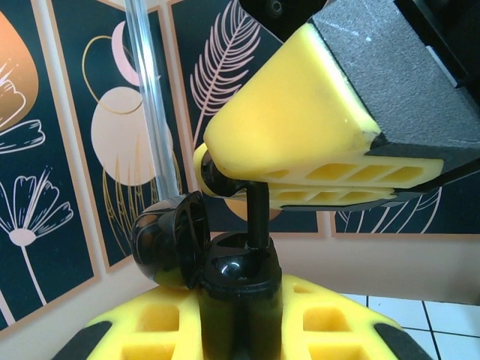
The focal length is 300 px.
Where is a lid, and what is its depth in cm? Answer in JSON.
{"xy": [169, 239], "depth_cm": 6.7}
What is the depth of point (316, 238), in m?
0.722
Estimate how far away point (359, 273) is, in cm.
69.2
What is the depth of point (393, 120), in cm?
6.2
